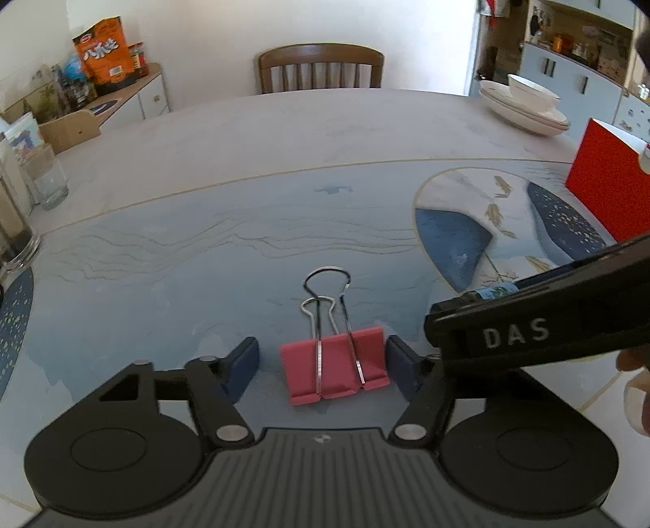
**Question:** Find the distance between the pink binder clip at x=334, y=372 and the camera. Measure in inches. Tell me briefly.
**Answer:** 5.5 inches from the camera.

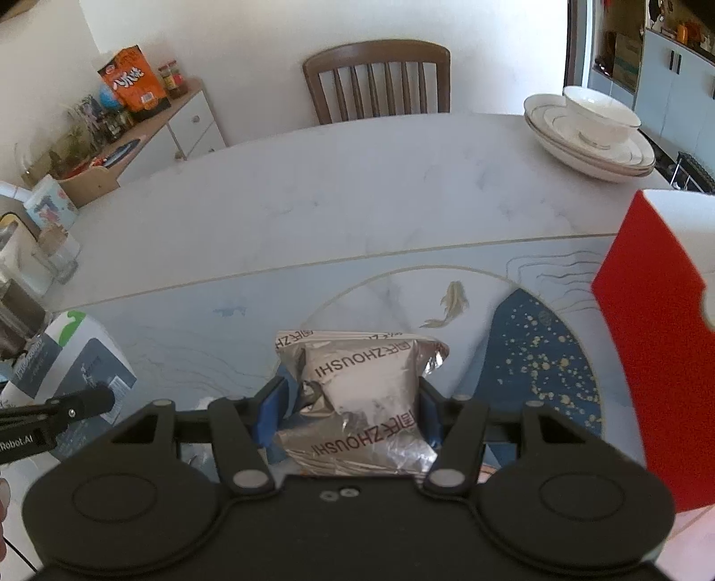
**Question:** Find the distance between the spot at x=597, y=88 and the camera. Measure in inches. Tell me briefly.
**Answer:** 67.1 inches from the camera.

